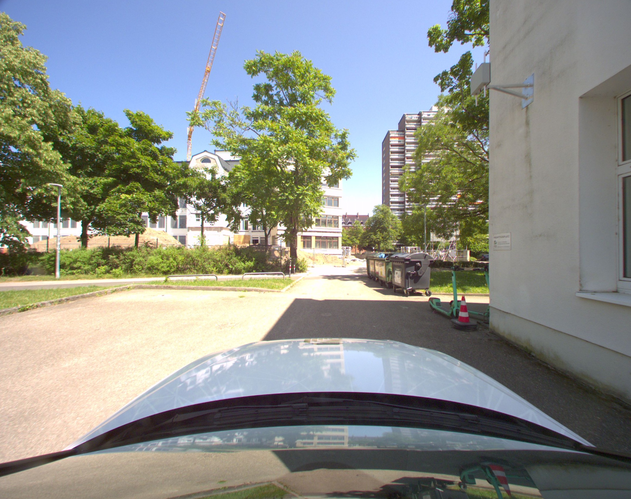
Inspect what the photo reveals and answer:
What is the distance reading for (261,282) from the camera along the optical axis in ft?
35.0

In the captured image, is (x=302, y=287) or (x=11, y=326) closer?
(x=11, y=326)

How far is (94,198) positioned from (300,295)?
1578cm

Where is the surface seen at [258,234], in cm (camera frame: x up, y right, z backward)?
(279, -1252, -4838)

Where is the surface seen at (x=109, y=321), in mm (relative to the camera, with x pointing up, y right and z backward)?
(-1623, -4692, -5277)

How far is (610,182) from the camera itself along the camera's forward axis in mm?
2788

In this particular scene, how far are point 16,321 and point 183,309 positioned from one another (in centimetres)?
332

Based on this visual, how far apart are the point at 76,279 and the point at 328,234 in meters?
37.8

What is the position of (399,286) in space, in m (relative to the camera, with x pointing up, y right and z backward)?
(-1.29, 2.72, -8.10)

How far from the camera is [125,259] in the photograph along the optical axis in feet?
45.3

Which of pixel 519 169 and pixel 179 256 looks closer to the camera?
pixel 519 169

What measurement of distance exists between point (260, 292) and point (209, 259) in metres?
7.40

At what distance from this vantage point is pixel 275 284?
10.3 m

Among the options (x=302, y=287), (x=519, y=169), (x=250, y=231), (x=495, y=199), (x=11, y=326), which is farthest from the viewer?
(x=250, y=231)

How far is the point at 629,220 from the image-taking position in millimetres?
2841

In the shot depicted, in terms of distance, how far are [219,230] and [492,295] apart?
47.1 meters

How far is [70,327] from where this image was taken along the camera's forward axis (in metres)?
4.91

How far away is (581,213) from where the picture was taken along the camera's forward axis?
2827 mm

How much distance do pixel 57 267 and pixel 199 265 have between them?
19.9ft

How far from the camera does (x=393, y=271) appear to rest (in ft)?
28.2

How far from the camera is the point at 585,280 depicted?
284cm

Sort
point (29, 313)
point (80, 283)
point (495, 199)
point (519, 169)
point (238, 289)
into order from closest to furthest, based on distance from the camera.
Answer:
point (519, 169) < point (495, 199) < point (29, 313) < point (238, 289) < point (80, 283)

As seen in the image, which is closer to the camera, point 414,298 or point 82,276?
point 414,298
